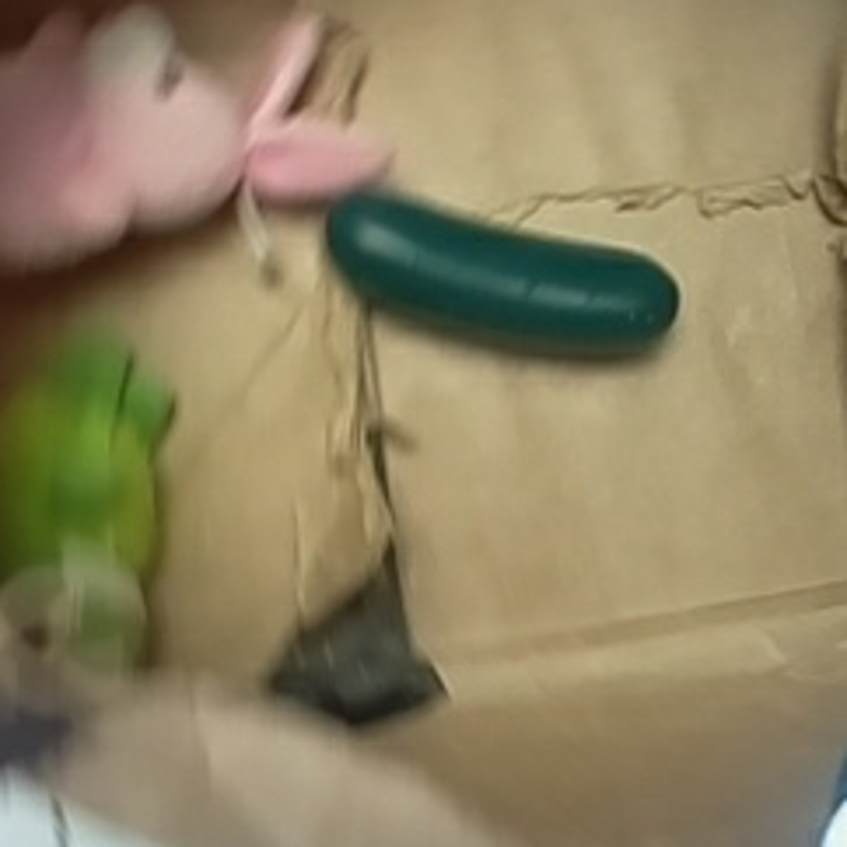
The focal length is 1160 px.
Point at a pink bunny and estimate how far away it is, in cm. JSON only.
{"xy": [61, 145], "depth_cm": 22.2}
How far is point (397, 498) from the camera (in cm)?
25.0
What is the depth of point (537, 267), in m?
0.233
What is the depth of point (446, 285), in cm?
23.4
